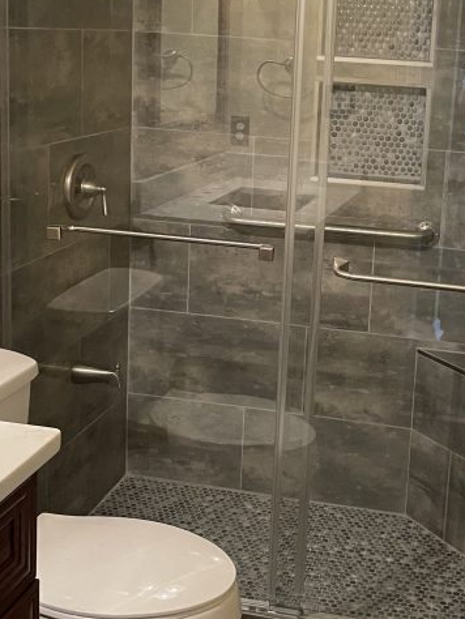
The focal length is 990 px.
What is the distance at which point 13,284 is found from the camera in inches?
100

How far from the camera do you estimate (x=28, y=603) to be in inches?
64.0

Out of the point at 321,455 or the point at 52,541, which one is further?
the point at 321,455

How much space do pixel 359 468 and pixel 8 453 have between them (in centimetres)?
148

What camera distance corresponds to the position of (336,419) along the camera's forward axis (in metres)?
2.73

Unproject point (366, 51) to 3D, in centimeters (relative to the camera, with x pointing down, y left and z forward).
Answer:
(-68, -35, 254)

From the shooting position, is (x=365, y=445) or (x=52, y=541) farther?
(x=365, y=445)

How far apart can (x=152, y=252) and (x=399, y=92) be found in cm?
80

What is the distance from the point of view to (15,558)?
158 centimetres

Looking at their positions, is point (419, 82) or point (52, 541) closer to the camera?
point (52, 541)

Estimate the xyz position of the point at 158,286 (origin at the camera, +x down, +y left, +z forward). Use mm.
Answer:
(-66, 202, 2784)

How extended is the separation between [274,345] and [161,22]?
901mm

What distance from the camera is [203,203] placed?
268 centimetres

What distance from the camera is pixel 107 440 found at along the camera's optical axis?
2.88m

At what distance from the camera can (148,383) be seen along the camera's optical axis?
2.88 meters

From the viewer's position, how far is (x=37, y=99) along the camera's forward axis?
250cm

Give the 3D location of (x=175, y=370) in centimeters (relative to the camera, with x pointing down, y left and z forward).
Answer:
(17, 16, 286)

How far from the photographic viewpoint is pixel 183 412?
287 cm

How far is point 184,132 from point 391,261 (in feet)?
2.18

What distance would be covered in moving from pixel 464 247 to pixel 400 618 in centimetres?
98

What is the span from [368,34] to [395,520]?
1380 millimetres
